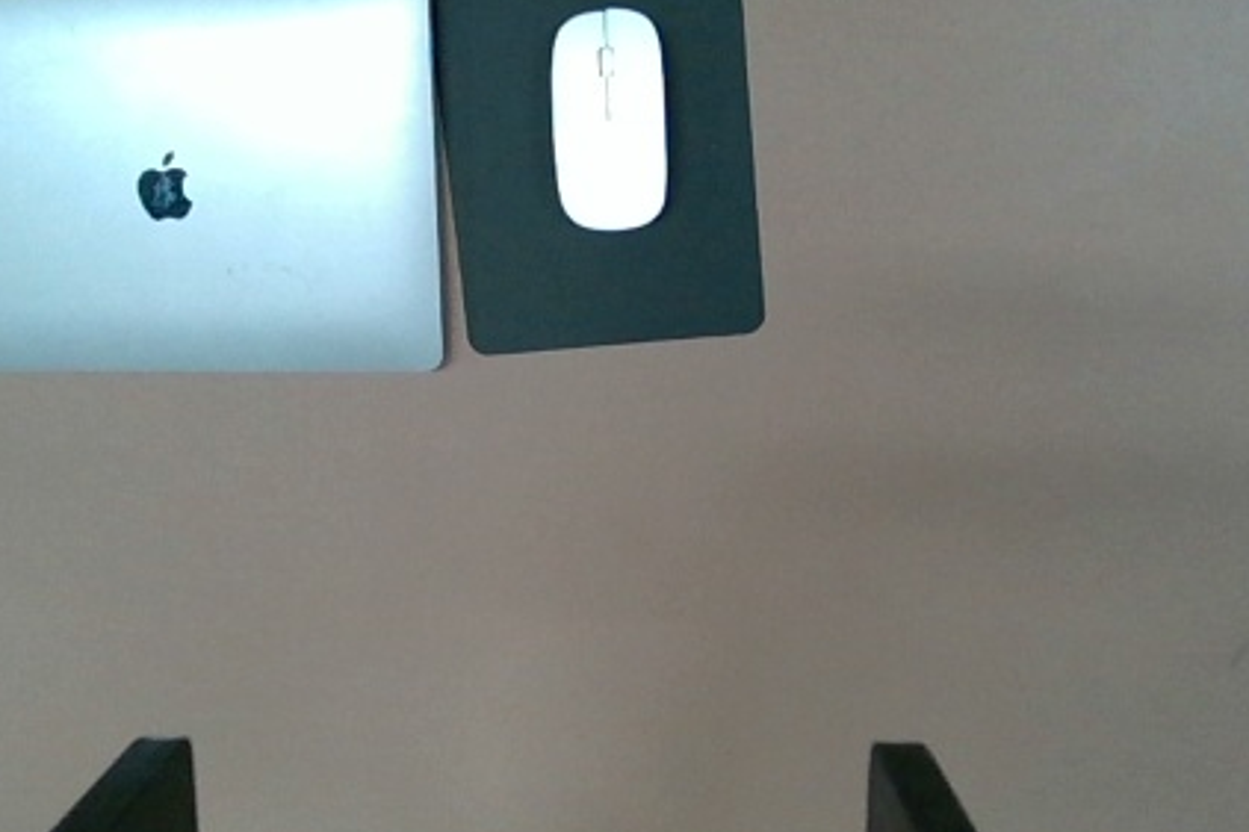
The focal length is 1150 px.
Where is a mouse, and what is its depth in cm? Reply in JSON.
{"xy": [609, 63], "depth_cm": 59.3}
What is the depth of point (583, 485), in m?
0.65
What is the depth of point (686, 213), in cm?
61.7
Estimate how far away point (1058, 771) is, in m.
0.67
